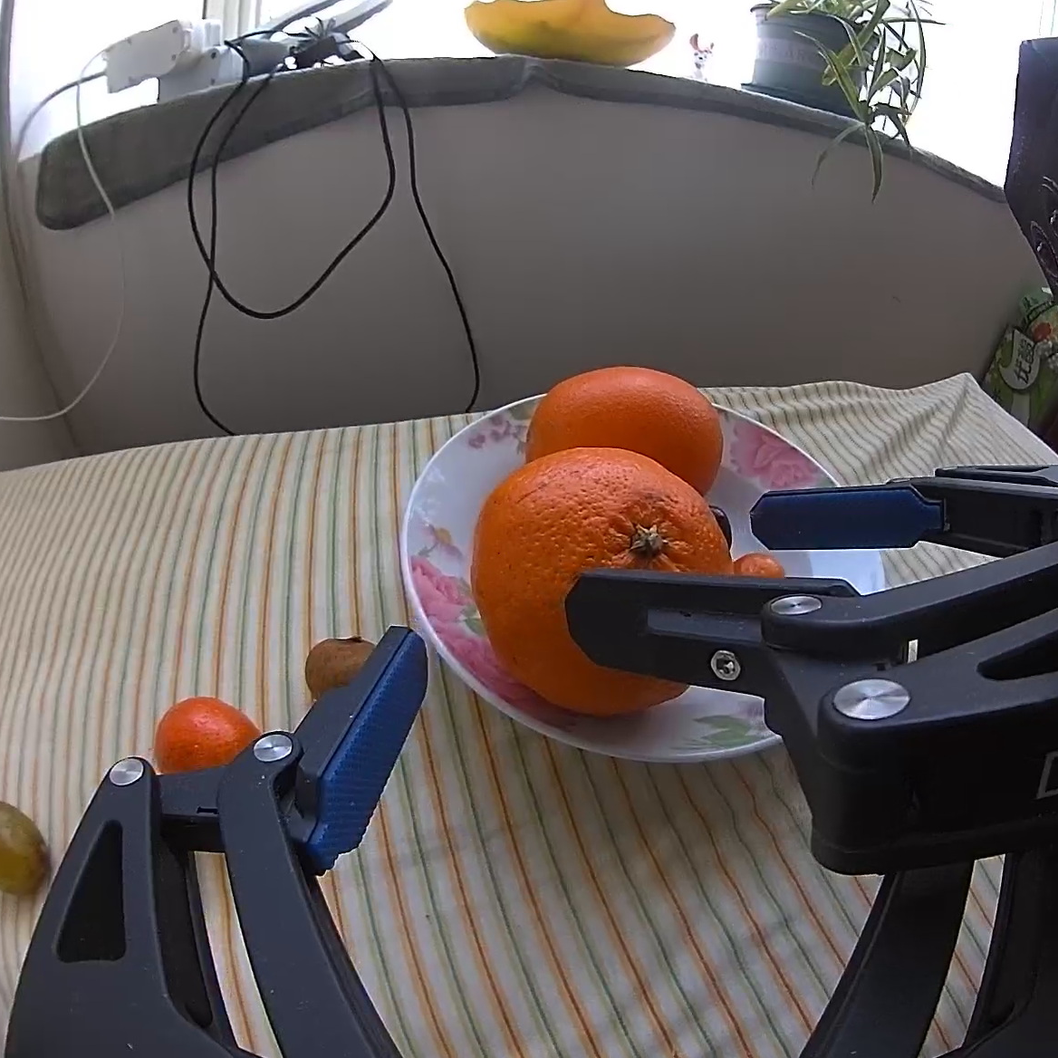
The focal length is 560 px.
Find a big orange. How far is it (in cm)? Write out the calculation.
Location: (653, 413)
Endpoints: (537, 405), (722, 440)
Size in the image = √((722 − 537)² + (440 − 405)²) = 188 px
Actual size ≈ 7.1 cm
Depth = focal length × actual size ÷ size in the image = 560 × 7.1 ÷ 188 = 21.1 cm
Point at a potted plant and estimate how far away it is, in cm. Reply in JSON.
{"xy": [834, 45], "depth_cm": 32.6}
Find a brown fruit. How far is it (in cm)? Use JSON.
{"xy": [336, 658], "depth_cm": 15.0}
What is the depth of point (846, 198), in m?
0.460
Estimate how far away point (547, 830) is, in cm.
14.0
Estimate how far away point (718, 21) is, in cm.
83.4
